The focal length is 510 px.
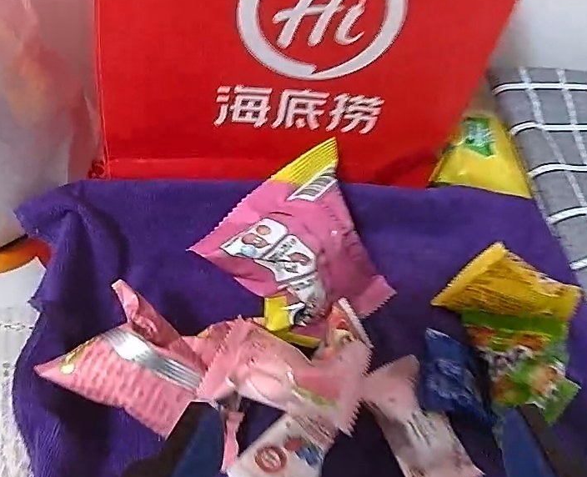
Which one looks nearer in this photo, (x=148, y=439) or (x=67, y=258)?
(x=148, y=439)

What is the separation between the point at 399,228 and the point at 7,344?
0.865 feet

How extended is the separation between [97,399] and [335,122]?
0.200 meters

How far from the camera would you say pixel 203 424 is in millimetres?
105

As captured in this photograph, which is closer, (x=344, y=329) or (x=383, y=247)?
(x=344, y=329)

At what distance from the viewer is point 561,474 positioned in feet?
0.251

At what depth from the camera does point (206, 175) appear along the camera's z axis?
314 mm

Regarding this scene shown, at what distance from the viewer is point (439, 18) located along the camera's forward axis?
25.1 cm

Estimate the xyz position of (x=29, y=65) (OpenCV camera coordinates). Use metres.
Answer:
(-0.149, -0.097, 0.247)

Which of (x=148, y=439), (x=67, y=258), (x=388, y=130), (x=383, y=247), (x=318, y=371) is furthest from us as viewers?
(x=383, y=247)

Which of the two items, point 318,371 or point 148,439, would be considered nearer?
point 318,371

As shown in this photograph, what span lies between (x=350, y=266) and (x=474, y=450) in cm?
12.6

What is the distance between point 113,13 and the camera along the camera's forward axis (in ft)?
0.724

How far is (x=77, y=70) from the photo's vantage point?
354mm

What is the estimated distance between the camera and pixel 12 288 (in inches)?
10.93

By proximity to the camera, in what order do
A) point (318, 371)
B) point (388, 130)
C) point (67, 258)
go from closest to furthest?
point (318, 371)
point (67, 258)
point (388, 130)

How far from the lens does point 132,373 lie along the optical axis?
210 millimetres

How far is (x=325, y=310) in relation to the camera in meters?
0.266

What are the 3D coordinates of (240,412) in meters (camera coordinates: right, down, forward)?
(-0.025, 0.078, 0.224)

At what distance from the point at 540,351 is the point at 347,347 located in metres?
0.108

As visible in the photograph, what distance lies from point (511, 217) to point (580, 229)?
0.180 ft

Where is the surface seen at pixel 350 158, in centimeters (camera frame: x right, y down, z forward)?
(3.6, -5.1, 32.4)

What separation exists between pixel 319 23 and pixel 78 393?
21.5 cm
